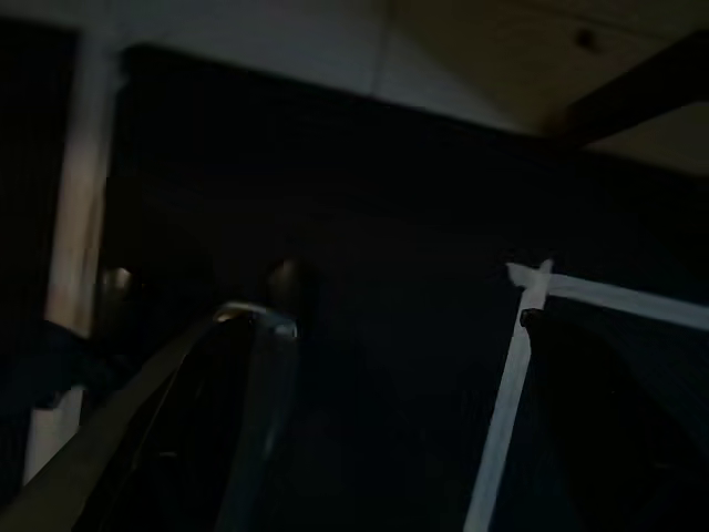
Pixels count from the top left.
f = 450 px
The surface at (x=521, y=239) lies at a distance from the surface at (x=124, y=52) of about 63.4 cm.
Seen from the camera, the surface at (x=479, y=144) lies at a depth of 65.5 cm.
The surface at (x=53, y=315) lies at roughly 64.6 cm from the camera.
From where the picture was taken, the surface at (x=521, y=239) is about 66.4 cm away.
